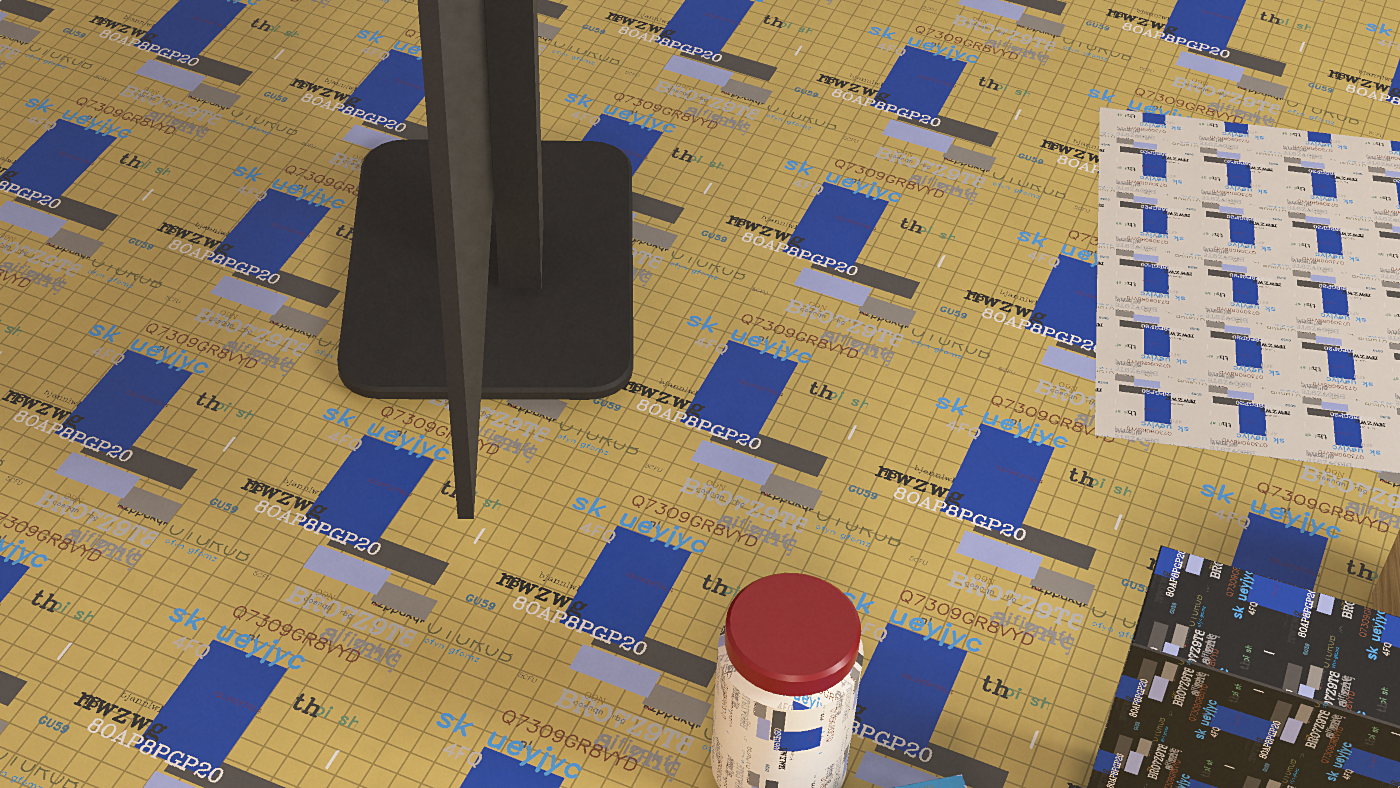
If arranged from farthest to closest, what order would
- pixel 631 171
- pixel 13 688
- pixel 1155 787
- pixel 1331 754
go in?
1. pixel 631 171
2. pixel 13 688
3. pixel 1155 787
4. pixel 1331 754

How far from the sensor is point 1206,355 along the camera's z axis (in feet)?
4.11

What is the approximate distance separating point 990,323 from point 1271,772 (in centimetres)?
40.5

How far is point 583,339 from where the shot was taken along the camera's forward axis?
1230 mm

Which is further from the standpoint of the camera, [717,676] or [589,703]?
[589,703]

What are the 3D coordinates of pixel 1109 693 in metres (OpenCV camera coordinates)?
(0.209, 0.153, 1.084)

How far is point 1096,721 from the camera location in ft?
3.52

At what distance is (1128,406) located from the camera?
4.008 feet

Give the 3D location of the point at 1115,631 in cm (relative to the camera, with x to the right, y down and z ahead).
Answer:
(21.8, 12.5, 111.1)

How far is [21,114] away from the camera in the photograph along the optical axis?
4.480 ft

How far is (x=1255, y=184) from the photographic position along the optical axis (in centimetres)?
135.9

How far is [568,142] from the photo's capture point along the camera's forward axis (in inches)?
53.13

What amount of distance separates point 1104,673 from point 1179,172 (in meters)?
0.41

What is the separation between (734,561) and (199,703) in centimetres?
28.6

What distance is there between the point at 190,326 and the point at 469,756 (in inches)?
13.64

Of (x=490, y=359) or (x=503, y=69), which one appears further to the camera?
(x=490, y=359)

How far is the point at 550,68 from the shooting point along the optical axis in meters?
1.42
